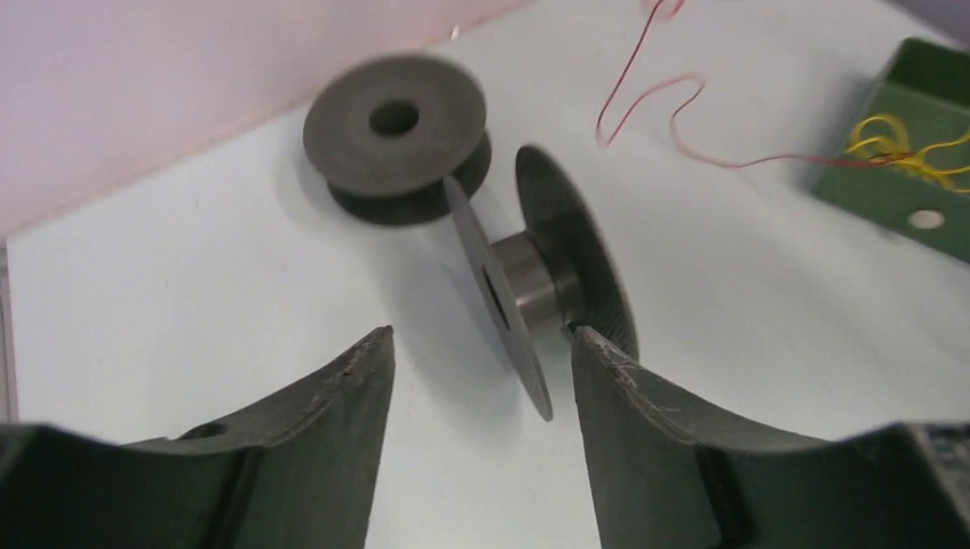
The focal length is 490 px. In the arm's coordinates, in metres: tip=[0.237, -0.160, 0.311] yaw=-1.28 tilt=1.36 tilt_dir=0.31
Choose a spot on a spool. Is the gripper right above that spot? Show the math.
Spool: pixel (395, 134)
Where the gripper would land: (523, 463)
Offset right in the picture ≈ -0.129 m
Offset up in the picture ≈ 0.341 m
Picture right, in the arm's axes = (cos(yaw), sin(yaw)) = (cos(-1.28), sin(-1.28)) = (0.287, -0.958)
Picture up, in the arm's axes = (-sin(yaw), cos(yaw)) = (0.958, 0.287)
Move = offset right × picture right + offset up × picture up = -0.129 × (0.287, -0.958) + 0.341 × (0.958, 0.287) = (0.290, 0.221) m
New position = tip + move = (0.237, -0.160) + (0.290, 0.221) = (0.527, 0.061) m
Length of the move = √(0.290² + 0.221²) = 0.365 m
Lined up (within 0.02 m)? 0.365 ≥ 0.02, so no
